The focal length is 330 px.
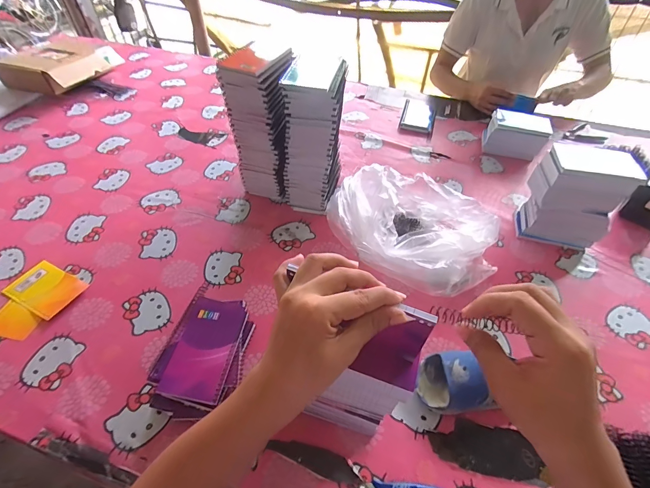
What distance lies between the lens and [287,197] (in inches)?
29.16

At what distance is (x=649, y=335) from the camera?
1.887 ft

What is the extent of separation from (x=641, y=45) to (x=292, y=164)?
5.451 feet

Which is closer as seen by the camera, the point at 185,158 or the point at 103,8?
the point at 185,158

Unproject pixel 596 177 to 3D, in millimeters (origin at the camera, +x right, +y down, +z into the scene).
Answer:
(472, -115, 580)

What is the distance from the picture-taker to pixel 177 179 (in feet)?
2.67

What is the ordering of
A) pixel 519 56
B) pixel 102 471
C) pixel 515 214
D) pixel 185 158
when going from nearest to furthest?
pixel 102 471, pixel 515 214, pixel 185 158, pixel 519 56

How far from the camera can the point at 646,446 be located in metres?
0.44

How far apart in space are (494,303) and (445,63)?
47.31 inches

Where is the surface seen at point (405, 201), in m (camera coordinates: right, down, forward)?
(0.169, -0.090, 0.700)

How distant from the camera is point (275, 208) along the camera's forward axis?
2.480ft

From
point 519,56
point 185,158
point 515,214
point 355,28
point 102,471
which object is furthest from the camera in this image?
point 355,28

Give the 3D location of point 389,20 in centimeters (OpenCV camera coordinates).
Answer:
(29.8, -103.5, 154.1)

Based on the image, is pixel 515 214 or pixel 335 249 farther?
pixel 515 214

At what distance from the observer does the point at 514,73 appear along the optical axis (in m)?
1.13

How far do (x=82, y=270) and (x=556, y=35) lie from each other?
144.9 cm

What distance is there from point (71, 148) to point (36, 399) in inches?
26.94

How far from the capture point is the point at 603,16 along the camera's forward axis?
101.6 cm

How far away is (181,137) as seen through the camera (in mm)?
933

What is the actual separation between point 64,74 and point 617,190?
1429 mm

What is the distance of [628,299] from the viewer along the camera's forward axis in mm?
623

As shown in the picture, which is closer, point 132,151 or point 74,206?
point 74,206

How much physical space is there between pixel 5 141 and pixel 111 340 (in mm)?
744
